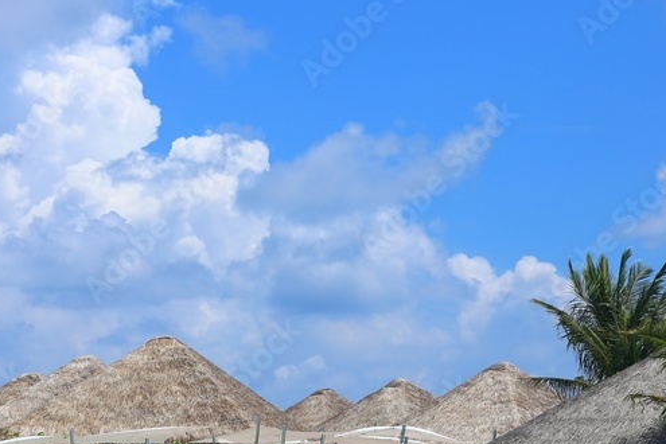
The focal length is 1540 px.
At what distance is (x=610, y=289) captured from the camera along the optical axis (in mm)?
41328

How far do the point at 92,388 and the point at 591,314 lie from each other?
1354 cm

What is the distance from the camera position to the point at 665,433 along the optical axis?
1021 inches

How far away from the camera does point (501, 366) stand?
42.0 meters

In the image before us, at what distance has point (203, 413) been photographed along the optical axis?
135ft

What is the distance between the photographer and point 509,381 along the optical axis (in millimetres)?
40999

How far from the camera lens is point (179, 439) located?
36692 millimetres

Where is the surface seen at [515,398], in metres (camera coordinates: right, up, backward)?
(4.72, -4.57, -40.00)

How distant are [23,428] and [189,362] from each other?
5219 mm

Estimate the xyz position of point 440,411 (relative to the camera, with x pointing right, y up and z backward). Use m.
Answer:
(2.79, -4.91, -40.19)

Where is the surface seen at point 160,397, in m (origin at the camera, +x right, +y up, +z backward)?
(-4.63, -4.72, -41.35)

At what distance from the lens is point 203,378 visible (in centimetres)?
4226

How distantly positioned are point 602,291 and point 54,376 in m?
16.1

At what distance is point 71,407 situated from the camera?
133 feet

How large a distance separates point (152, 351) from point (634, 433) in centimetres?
1958

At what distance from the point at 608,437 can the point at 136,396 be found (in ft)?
58.2

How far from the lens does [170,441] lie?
118 ft

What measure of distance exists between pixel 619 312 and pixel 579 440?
14.5m
